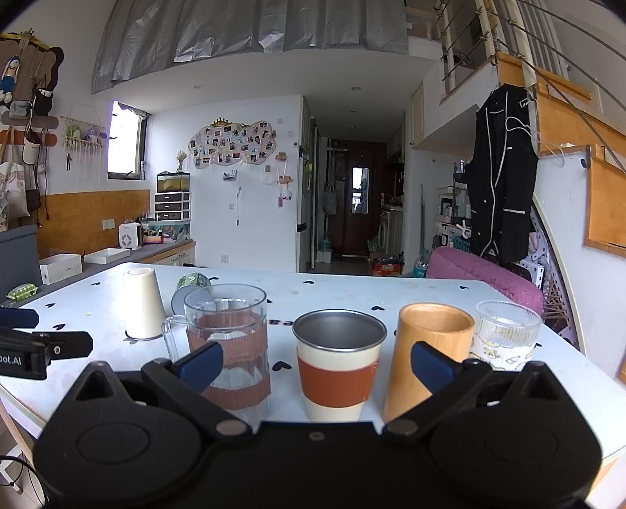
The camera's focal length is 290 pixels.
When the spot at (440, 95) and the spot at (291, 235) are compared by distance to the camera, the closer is the spot at (440, 95).
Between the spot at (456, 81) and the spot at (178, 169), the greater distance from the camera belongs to the spot at (178, 169).
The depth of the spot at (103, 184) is 6.4 feet.
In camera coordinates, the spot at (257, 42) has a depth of 4.7 feet.
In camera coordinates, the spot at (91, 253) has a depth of 6.3 feet.
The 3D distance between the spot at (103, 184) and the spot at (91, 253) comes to 2.0 feet.
